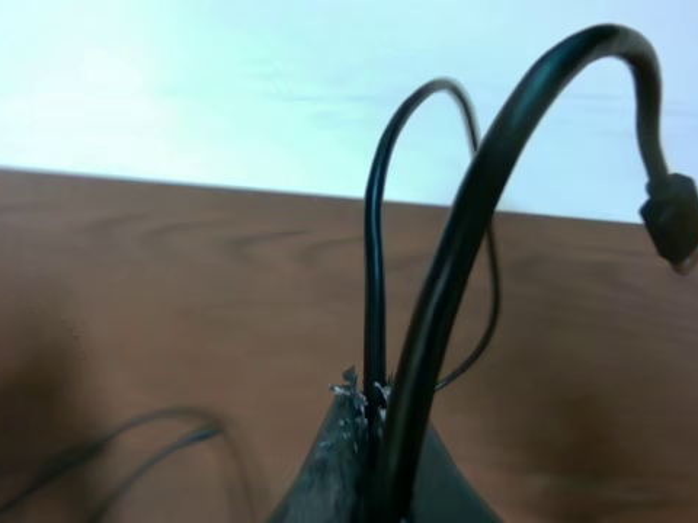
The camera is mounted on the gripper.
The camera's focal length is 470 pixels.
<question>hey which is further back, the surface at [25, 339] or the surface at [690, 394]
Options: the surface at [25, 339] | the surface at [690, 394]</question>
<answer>the surface at [25, 339]</answer>
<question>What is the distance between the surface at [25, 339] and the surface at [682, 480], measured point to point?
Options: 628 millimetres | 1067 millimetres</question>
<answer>628 millimetres</answer>
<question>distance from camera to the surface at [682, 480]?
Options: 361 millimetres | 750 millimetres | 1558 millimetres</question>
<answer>361 millimetres</answer>
